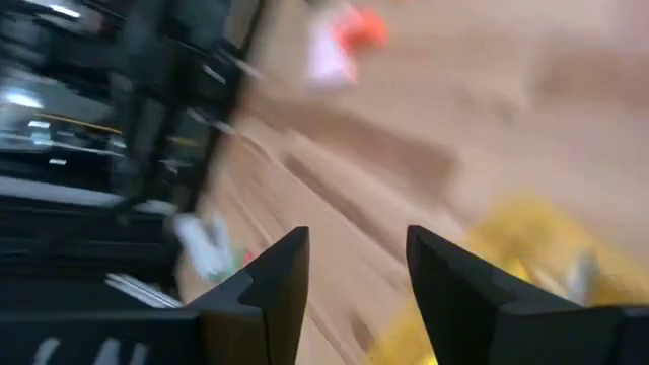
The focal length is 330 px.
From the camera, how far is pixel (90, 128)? ~3050 millimetres.
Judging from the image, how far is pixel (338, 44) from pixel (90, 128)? ~3537 millimetres.
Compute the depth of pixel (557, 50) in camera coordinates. ~187 millimetres.
